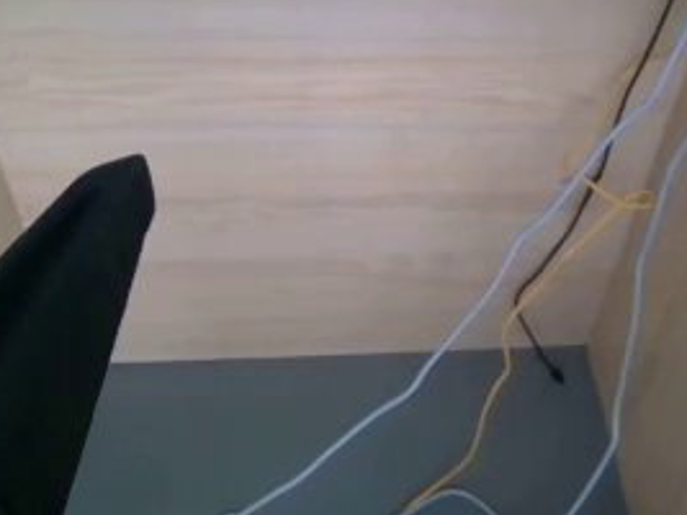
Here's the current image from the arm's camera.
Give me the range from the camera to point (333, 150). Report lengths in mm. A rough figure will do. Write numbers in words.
nine hundred three millimetres
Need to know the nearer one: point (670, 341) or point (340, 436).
point (670, 341)
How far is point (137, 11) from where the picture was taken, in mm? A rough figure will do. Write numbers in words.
seven hundred seventy-two millimetres
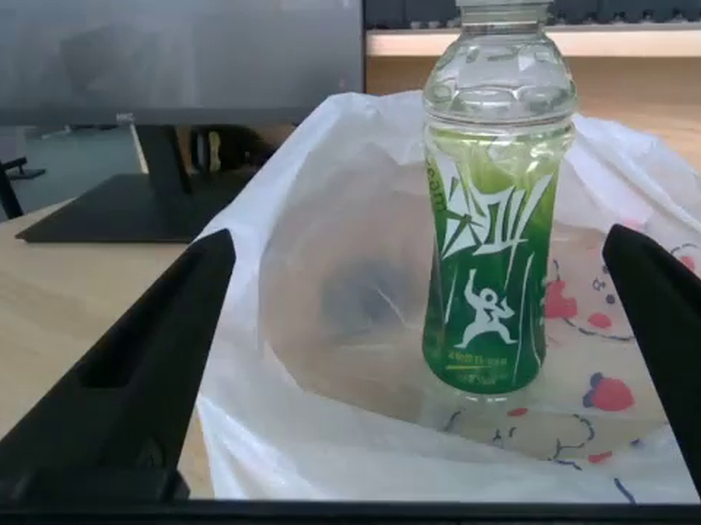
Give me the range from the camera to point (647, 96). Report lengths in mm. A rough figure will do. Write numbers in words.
four hundred eight millimetres
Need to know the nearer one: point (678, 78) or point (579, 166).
point (579, 166)
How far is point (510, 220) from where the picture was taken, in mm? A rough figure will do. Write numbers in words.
one hundred eighty-six millimetres
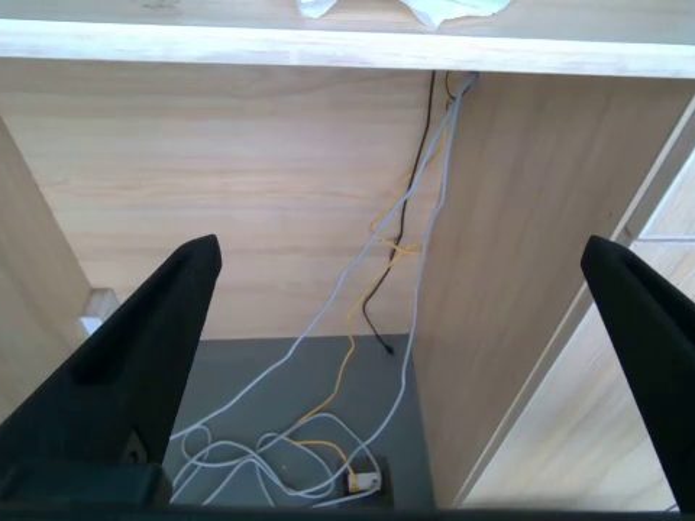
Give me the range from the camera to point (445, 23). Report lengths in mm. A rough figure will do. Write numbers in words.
two hundred fifty-eight millimetres
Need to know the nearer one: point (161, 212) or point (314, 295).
point (161, 212)
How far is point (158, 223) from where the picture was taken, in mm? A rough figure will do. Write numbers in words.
nine hundred fifteen millimetres
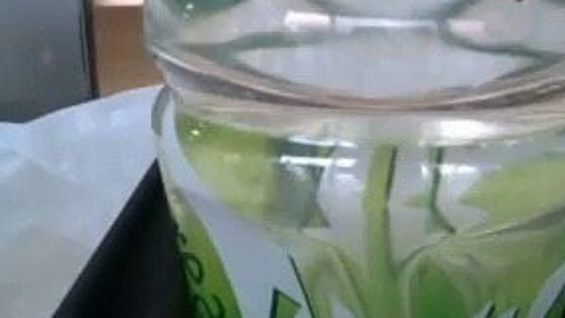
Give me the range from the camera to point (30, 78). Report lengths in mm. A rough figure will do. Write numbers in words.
three hundred eleven millimetres
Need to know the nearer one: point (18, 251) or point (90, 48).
point (18, 251)
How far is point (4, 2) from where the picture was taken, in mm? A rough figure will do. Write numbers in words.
three hundred six millimetres
